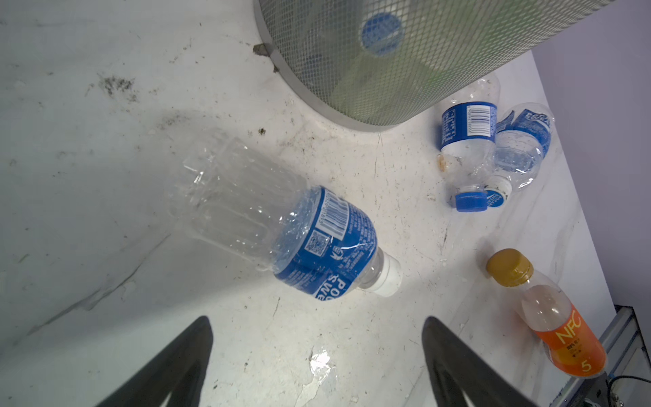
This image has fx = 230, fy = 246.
If only the left half of the picture were blacked out, would the white cap located at [498, 187] be mostly blacked out too? Answer in JSON.
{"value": "no"}
Which direction, left or right, would you tug the white cap located at [498, 187] to get it farther from the middle of the image? Answer in JSON.
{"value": "right"}
To slip past the bottle located at [543, 306] without contact, should the gripper travel along the right or left part of the frame? Answer in JSON.
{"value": "left"}
